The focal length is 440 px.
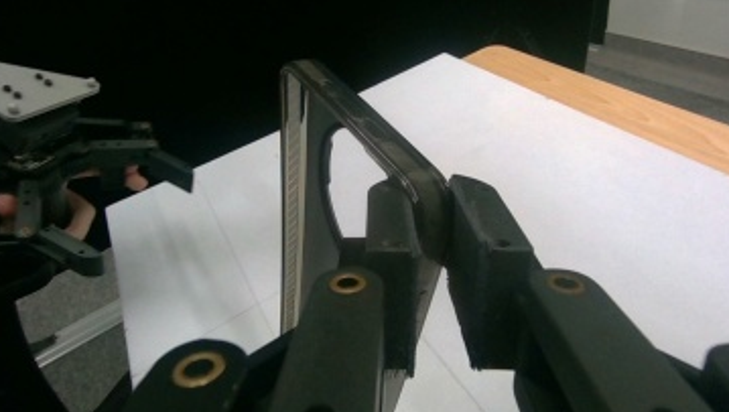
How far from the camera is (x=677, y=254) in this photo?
323 millimetres

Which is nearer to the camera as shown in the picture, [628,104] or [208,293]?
[208,293]

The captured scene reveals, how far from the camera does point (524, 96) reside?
521 mm

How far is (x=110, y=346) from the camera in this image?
1.27 meters

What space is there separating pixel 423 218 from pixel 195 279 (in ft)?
1.22

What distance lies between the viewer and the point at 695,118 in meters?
0.46

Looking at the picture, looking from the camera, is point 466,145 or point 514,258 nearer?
point 514,258

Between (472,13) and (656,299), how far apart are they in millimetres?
1236

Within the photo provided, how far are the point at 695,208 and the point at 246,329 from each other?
1.253 feet

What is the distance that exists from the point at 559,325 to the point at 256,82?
3.482ft

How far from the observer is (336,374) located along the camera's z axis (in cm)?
5.4

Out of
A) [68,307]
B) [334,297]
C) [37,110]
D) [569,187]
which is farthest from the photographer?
[68,307]

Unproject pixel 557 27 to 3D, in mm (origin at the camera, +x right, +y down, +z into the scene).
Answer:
(613, -569, 1350)

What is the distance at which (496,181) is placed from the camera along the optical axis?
0.42m

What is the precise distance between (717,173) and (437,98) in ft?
1.01

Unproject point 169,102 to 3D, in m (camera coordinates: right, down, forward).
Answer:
(-0.412, -0.221, 0.949)

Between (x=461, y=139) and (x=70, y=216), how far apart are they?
37.4cm

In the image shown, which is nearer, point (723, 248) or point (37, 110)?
point (37, 110)

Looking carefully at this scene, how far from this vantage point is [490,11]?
1.38m

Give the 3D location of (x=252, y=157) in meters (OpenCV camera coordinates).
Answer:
(-0.138, -0.061, 0.554)

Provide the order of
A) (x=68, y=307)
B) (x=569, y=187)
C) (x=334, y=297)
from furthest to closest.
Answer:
(x=68, y=307) → (x=569, y=187) → (x=334, y=297)

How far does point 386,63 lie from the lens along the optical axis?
1235mm

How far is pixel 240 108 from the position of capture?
3.429 feet
